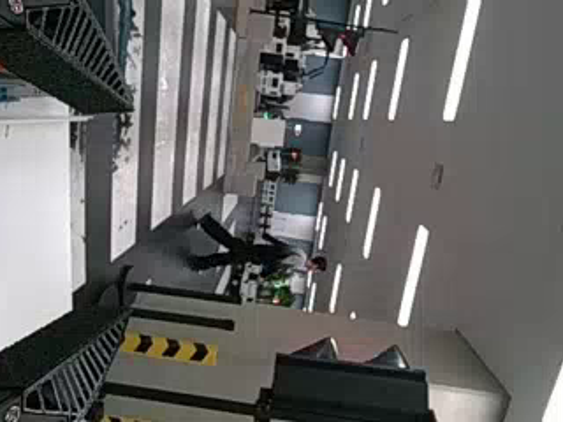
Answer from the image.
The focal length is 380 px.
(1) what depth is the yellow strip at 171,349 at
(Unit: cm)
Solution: around 251.0cm
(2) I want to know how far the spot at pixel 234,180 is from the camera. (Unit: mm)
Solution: around 6781mm
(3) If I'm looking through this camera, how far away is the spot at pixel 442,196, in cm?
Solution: around 393.8cm
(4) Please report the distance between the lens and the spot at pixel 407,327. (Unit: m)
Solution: around 3.193m
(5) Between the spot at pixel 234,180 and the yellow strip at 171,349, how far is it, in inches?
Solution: around 177.9in
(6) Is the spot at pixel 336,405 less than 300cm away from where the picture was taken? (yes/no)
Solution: yes
